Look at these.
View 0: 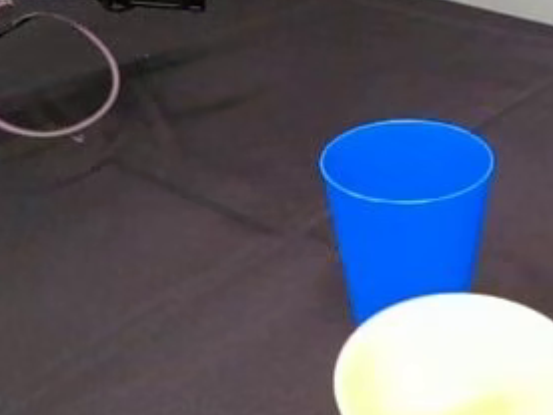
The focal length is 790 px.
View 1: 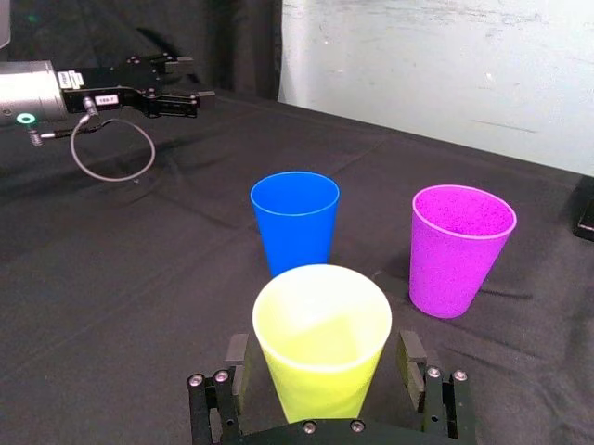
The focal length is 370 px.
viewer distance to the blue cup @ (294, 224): 24.0 centimeters
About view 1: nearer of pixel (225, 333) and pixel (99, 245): pixel (225, 333)
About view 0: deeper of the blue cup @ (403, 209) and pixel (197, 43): pixel (197, 43)
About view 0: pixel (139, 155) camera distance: 49.0 centimeters
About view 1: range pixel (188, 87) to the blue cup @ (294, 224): 74.0 centimeters
